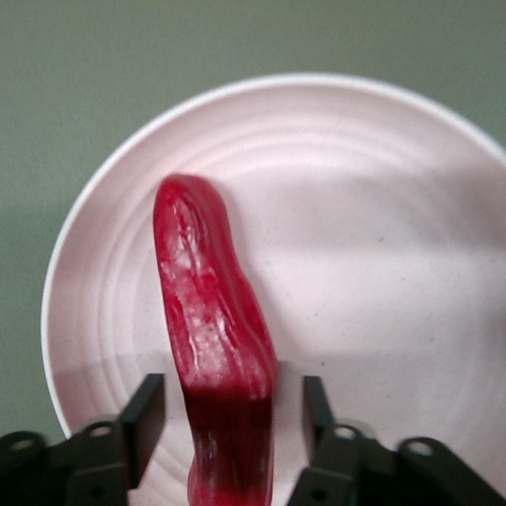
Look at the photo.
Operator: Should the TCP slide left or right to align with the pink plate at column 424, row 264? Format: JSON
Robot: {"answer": "right"}
